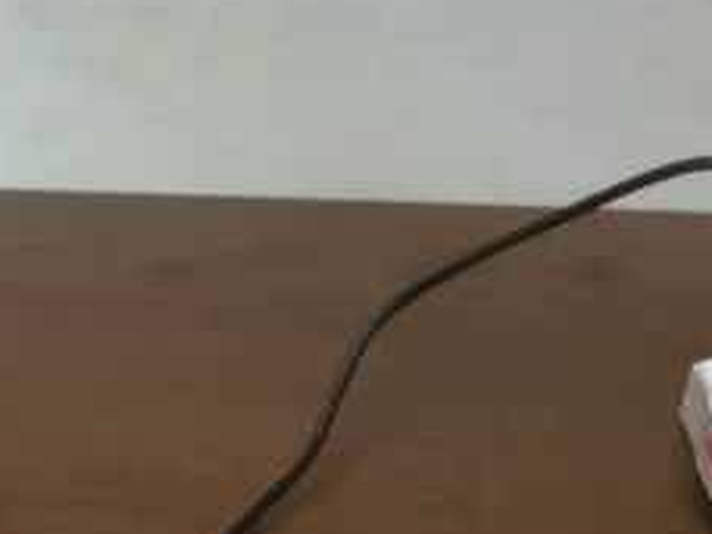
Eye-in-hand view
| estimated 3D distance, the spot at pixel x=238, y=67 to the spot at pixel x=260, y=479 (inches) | 11.4 |
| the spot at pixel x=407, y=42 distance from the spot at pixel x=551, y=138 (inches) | 3.9 |
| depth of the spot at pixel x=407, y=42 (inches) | 23.0 |
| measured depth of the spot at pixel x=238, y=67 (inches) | 23.3 |
